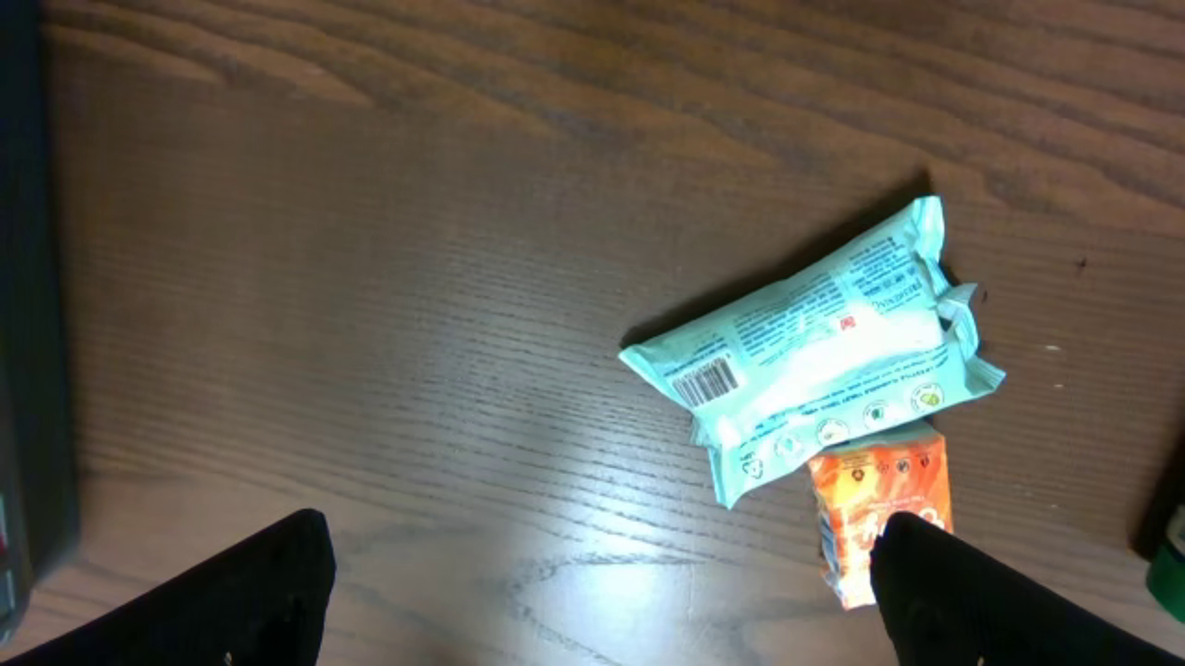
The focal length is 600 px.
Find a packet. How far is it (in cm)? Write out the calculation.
Pixel: (834, 357)
Edges: (693, 429), (973, 286)
Span in the image = sqrt((973 - 693)^2 + (429 - 286)^2) = 314 px
True span: about 12.2 cm
Depth = focal length * true span / span in the image = 600 * 12.2 / 314 = 23.3 cm
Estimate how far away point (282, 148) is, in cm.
24.2
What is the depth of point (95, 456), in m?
0.286
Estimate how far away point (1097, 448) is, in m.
0.261
